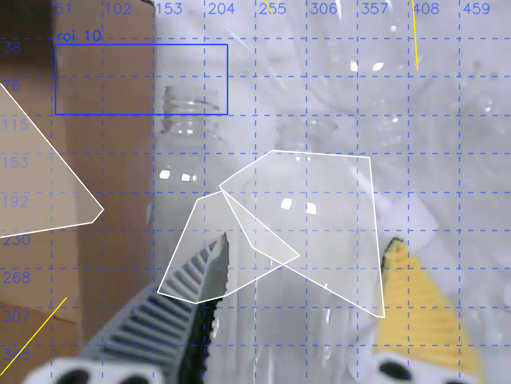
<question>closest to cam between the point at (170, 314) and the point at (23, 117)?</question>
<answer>the point at (170, 314)</answer>
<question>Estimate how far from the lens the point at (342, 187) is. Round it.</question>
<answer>13 cm</answer>
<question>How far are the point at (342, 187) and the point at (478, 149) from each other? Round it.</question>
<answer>5 cm</answer>
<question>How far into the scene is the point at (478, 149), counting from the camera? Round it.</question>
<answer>13 cm</answer>
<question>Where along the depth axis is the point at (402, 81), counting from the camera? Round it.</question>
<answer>12 cm</answer>
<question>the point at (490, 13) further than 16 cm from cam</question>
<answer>no</answer>
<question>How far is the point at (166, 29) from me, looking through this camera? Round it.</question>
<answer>13 cm</answer>
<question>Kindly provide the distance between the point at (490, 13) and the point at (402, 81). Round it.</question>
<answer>3 cm</answer>
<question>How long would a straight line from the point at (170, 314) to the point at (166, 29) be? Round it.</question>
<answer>10 cm</answer>
